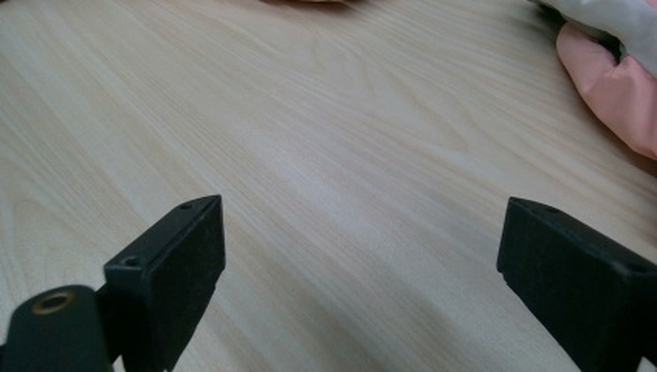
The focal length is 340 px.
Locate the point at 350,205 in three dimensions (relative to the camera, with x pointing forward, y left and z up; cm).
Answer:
(15.5, -1.1, -0.9)

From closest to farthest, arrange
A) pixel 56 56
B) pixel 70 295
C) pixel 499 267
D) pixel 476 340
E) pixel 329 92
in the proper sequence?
pixel 70 295, pixel 499 267, pixel 476 340, pixel 329 92, pixel 56 56

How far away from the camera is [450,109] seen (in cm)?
18.2

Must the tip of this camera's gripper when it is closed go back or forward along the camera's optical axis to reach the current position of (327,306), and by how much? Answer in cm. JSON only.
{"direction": "forward", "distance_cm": 2.0}

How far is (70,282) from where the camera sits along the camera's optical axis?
0.142 metres

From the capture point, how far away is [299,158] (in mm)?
170

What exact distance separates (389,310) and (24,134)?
0.218 meters

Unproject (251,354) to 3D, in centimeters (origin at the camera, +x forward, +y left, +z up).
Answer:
(12.5, 2.8, -6.3)

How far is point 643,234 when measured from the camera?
14.0cm

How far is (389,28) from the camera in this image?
0.222 meters

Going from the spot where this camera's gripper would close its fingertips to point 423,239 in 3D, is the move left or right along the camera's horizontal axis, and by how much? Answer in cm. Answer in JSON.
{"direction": "right", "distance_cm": 3.2}

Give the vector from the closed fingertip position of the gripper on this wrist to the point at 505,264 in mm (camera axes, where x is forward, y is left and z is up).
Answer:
(-18, -41, -16)

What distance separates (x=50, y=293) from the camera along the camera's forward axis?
2.42 inches

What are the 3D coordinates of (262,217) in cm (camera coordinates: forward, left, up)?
(15.4, 3.0, -1.5)

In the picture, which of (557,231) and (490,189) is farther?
(490,189)

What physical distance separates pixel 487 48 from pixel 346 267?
163 mm

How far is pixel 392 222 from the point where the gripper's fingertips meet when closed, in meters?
0.043

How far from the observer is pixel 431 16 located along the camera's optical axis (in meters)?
0.227

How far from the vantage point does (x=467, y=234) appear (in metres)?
0.145

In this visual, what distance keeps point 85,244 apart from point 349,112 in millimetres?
142

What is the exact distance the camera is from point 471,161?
164 mm

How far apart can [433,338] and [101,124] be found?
202 mm

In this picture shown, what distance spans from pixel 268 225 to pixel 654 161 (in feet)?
0.601

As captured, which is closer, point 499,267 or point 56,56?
point 499,267

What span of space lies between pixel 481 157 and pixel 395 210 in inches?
2.07

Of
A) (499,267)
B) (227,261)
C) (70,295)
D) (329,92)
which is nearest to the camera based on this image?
(70,295)

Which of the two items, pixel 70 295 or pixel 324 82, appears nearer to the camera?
pixel 70 295
